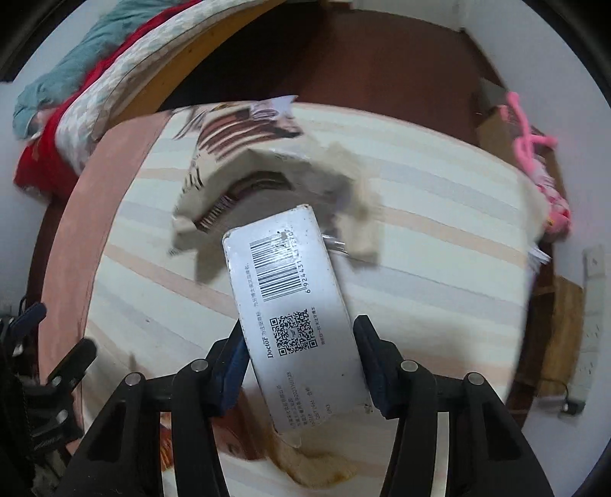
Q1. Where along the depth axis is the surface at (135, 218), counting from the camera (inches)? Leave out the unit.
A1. 6.8

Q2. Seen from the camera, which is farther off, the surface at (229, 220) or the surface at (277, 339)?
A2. surface at (229, 220)

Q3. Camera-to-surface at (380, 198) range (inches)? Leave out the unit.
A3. 5.7

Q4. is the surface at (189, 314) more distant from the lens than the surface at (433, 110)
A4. No.

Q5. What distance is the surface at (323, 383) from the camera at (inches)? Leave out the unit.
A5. 3.5

